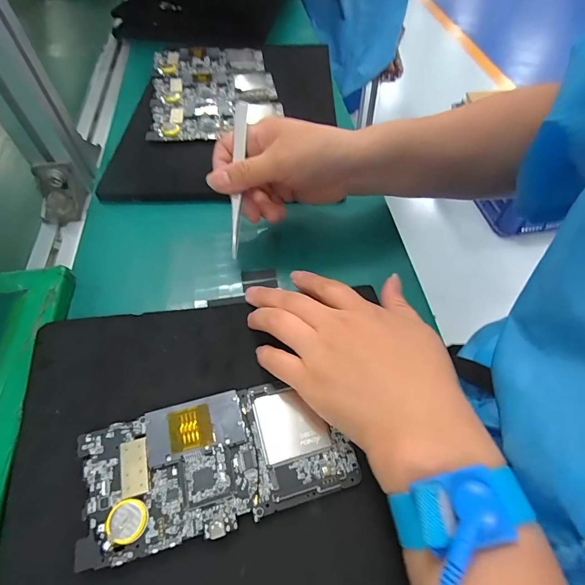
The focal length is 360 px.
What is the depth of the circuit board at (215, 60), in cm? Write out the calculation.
Opposite edges: (153, 62), (263, 58)
Physical size across the view ≈ 15.5 cm
Size in the image = sqrt((263 - 153)^2 + (62 - 58)^2) = 110 px
Distance = focal length * physical size / size in the image = 360 * 15.5 / 110 = 50.7 cm
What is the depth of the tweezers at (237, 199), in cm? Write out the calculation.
Opposite edges: (241, 101), (234, 259)
Physical size across the view ≈ 13.0 cm
Size in the image = sqrt((241 - 234)^2 + (259 - 101)^2) = 158 px
Distance = focal length * physical size / size in the image = 360 * 13.0 / 158 = 29.6 cm
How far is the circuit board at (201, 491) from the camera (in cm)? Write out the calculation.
Opposite edges: (75, 548), (361, 471)
Physical size across the view ≈ 17.6 cm
Size in the image = sqrt((361 - 75)^2 + (548 - 471)^2) = 296 px
Distance = focal length * physical size / size in the image = 360 * 17.6 / 296 = 21.4 cm
